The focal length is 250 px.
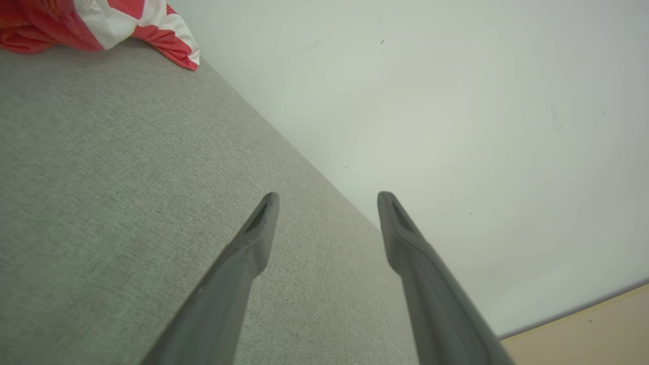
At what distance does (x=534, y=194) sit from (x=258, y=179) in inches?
33.39

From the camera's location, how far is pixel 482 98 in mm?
592

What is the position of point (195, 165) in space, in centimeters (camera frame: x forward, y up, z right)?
(23.5, 2.8, -12.7)

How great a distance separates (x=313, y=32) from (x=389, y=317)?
55.7 cm

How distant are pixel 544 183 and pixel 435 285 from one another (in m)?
0.907

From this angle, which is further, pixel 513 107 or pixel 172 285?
pixel 513 107

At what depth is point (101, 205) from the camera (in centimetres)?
15.8

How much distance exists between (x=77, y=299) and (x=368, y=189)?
2.134 feet

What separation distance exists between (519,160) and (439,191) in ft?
0.758

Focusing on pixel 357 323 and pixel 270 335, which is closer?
pixel 270 335

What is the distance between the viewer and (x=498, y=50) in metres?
0.537

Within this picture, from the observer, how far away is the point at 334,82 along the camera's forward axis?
564 millimetres

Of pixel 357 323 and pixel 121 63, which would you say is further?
pixel 357 323

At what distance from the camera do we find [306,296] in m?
0.259

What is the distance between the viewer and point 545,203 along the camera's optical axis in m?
0.765

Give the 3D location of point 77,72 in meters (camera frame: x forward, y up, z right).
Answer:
(0.190, 0.101, -0.206)

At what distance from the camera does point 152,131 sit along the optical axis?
217 millimetres

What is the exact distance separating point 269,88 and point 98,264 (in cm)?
51.2

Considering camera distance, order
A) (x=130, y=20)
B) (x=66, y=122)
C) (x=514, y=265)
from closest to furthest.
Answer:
(x=66, y=122)
(x=130, y=20)
(x=514, y=265)

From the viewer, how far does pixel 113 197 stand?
0.543 ft

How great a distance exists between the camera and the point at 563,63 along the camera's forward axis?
552mm

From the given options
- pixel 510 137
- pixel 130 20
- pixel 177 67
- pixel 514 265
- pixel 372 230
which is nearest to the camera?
pixel 130 20

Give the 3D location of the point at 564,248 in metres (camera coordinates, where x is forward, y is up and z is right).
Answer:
(0.868, -0.195, 0.855)
